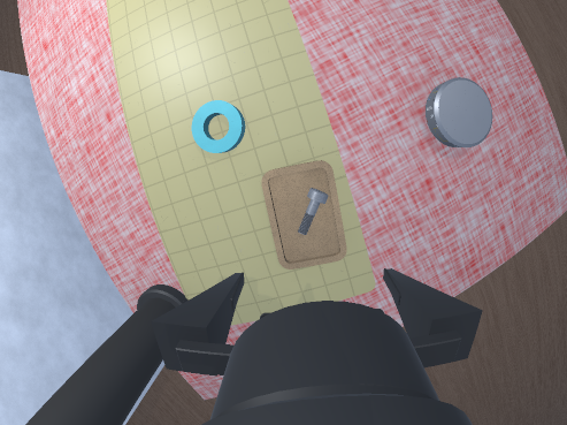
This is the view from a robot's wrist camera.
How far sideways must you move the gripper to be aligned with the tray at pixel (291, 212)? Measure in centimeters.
1.9cm left
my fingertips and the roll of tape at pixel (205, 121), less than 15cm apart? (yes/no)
no
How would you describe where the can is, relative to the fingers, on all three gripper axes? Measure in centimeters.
17.7cm right, 10.8cm up, 16.8cm forward
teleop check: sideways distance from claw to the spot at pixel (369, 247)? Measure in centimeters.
7.9cm right
